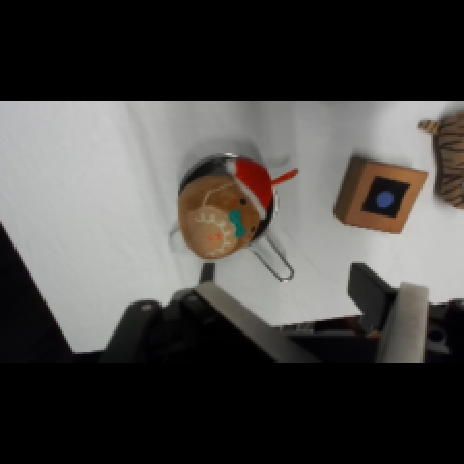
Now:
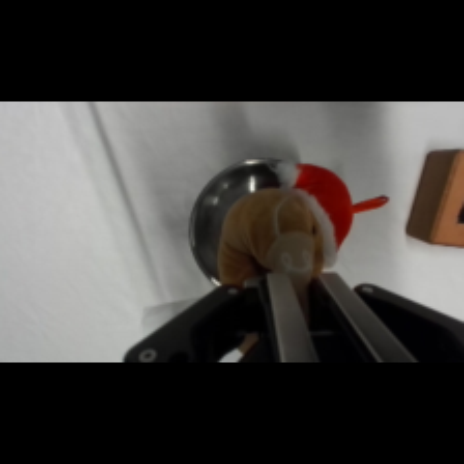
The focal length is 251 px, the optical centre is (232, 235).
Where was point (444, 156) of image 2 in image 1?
[359, 162]
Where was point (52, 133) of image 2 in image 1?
[80, 121]
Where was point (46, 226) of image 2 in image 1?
[74, 188]
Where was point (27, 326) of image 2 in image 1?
[59, 258]
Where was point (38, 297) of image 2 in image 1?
[67, 238]
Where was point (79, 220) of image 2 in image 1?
[98, 186]
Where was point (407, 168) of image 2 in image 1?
[337, 167]
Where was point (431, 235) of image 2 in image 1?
[345, 217]
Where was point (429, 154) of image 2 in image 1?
[353, 159]
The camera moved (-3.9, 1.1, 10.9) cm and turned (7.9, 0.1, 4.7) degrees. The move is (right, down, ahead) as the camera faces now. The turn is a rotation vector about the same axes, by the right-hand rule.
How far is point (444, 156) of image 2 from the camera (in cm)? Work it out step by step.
In image 1: (359, 162)
Lens distortion: small
With the camera's turn undone = (359, 162) rotated by (-7.9, -0.1, -4.7) degrees = (350, 189)
Shift in x = 350 - 444 = -94 px
Pixels from centre = 350 - 232 = 118 px
Depth = (focal length * move right - pixels from centre * move ahead) / shift = (251 * (-3.9) - 118 * 10.9) / (-94) = (-978.9 - 1286.2) / (-94) = -2265.1 / (-94) = 24.1 cm
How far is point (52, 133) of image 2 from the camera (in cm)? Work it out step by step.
In image 1: (80, 121)
Lens distortion: small
With the camera's turn undone = (80, 121) rotated by (-7.9, -0.1, -4.7) degrees = (80, 172)
Shift in y = 172 - 133 = 39 px
Pixels from centre = 172 - 235 = -63 px
Depth = (focal length * move down - pixels from centre * move ahead) / shift = (251 * 1.1 - (-63) * 10.9) / 39 = (276.1 - (-686.7)) / 39 = 962.8 / 39 = 24.7 cm
